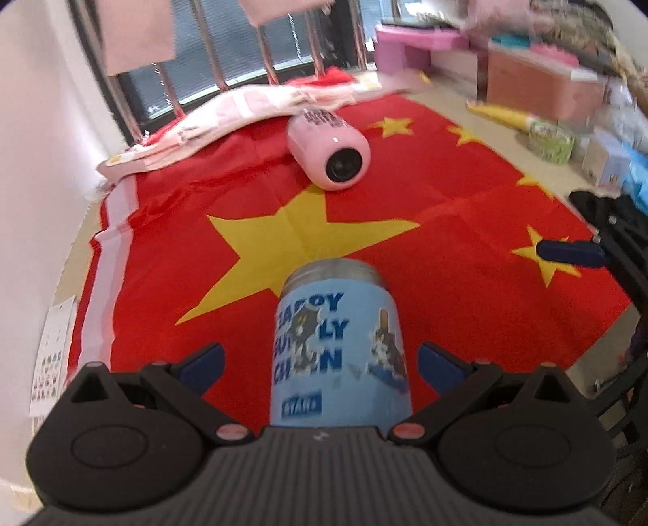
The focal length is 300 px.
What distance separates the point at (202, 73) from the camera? 630 mm
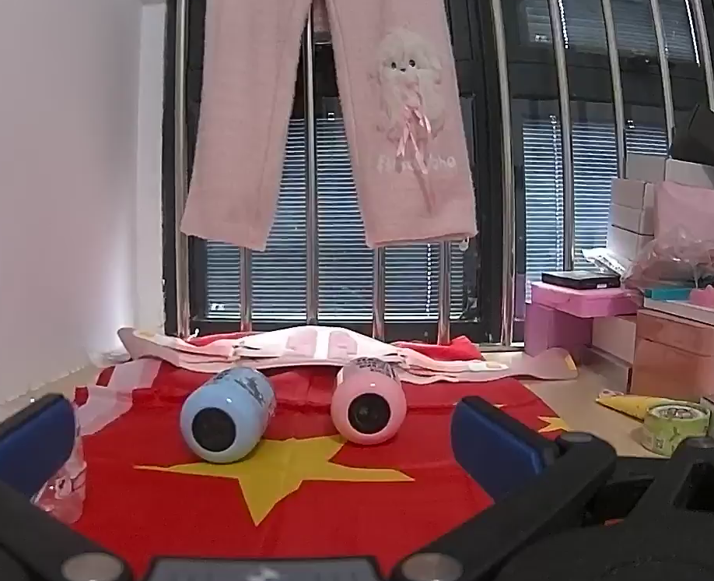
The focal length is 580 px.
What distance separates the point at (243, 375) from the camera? 603 mm
